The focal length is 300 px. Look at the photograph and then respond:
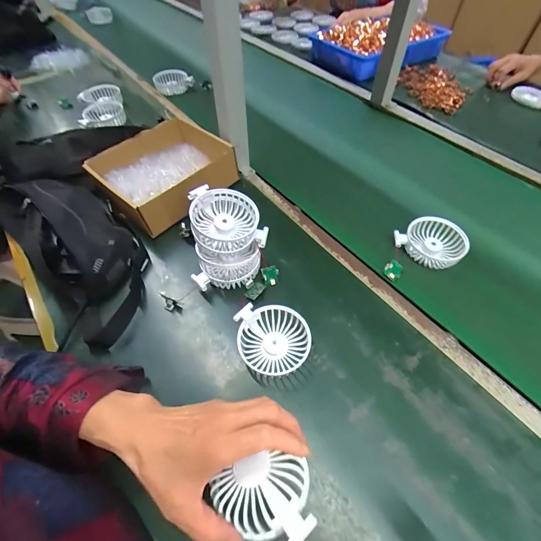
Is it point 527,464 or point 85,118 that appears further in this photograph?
point 85,118

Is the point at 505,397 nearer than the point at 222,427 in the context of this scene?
No

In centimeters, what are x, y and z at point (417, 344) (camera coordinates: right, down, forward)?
(19.2, 9.6, 39.3)

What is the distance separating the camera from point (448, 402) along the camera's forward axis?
0.349 m

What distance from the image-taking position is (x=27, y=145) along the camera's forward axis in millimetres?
551

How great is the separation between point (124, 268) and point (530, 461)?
1.818 ft

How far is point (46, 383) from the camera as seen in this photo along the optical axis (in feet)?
0.946

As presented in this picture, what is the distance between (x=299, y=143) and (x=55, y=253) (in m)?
0.765

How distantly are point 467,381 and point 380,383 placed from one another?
102mm

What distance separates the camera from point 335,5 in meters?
1.223

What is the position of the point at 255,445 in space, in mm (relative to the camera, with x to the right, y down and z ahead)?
(-12, 144, 248)

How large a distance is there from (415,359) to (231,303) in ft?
0.840

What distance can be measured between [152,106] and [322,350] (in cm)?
74.5

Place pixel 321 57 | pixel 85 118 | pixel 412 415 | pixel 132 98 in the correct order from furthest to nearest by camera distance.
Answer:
pixel 321 57 → pixel 132 98 → pixel 85 118 → pixel 412 415

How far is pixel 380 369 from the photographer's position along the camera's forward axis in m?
0.376

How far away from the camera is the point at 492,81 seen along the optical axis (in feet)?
2.536

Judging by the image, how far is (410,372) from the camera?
373 millimetres

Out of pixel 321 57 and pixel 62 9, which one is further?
pixel 62 9

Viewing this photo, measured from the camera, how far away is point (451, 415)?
34.1 cm

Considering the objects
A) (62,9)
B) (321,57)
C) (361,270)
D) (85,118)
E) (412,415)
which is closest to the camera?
(412,415)

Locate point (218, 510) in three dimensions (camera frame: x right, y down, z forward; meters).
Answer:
(-0.043, 0.196, 0.246)

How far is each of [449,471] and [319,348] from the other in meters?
0.180

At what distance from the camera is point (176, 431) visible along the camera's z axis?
0.261m
